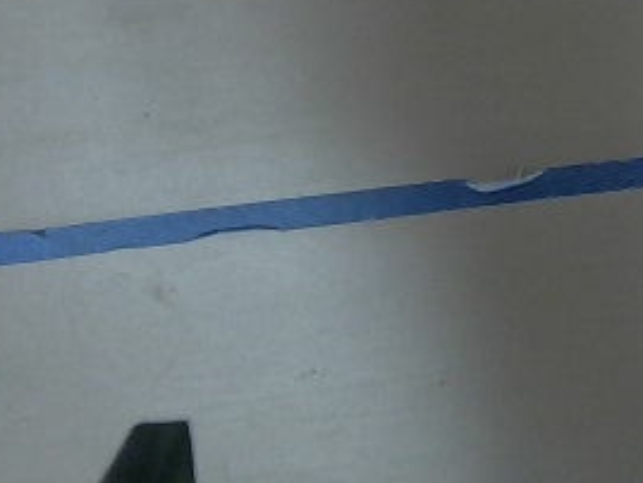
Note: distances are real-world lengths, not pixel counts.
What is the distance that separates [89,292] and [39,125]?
53mm

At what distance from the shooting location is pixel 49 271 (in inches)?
13.34

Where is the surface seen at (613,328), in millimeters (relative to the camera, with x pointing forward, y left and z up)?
(339, -90, -27)

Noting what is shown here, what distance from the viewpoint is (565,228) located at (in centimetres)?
32.6

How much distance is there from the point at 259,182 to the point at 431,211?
0.165ft

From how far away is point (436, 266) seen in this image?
0.333 m

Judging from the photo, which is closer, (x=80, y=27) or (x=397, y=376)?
(x=80, y=27)

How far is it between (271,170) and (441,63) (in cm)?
5.8

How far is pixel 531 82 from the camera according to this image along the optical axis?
308mm

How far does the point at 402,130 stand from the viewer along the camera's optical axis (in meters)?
0.315

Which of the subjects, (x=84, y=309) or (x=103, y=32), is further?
(x=84, y=309)

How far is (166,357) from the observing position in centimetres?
34.9

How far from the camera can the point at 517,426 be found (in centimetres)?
35.5

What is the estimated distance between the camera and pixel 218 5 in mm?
303

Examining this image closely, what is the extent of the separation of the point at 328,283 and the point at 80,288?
0.239 feet

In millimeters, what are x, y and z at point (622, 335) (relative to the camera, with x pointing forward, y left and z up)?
(340, -93, -29)

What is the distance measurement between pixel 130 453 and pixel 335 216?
0.193 meters

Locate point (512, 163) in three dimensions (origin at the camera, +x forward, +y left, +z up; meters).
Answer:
(0.318, -0.055, 0.022)

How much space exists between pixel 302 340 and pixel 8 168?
3.87 inches

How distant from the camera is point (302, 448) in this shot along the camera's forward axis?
0.361 metres

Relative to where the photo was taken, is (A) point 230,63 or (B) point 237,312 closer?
(A) point 230,63
